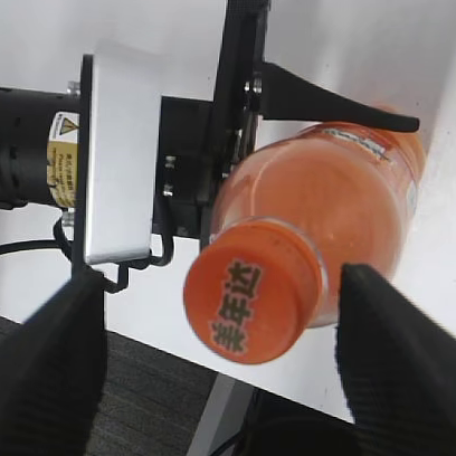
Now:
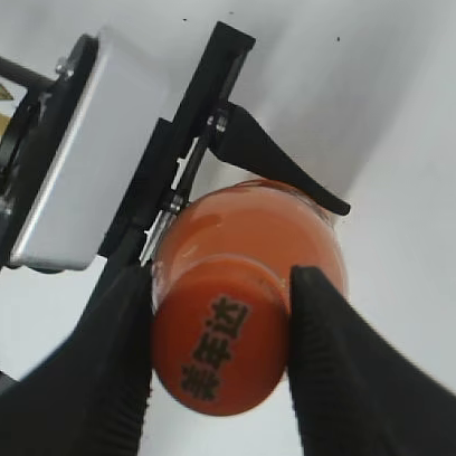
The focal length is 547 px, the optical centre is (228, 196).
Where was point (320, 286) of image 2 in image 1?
on the gripper
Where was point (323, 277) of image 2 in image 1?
on the gripper
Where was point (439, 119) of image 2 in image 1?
out of view
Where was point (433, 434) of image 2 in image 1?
on the gripper
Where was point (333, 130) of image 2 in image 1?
[406, 47]
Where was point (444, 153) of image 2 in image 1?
out of view
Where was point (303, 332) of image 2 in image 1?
on the gripper
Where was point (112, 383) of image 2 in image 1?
on the gripper
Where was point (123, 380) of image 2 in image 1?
on the gripper
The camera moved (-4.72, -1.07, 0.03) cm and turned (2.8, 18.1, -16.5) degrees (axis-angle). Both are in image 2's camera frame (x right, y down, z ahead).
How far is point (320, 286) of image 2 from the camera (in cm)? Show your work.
In image 1: it moves with the camera, so can't triangulate
Estimated depth ~ 10.5 cm
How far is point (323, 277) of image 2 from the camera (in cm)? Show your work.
In image 1: it moves with the camera, so can't triangulate
Estimated depth ~ 11.0 cm
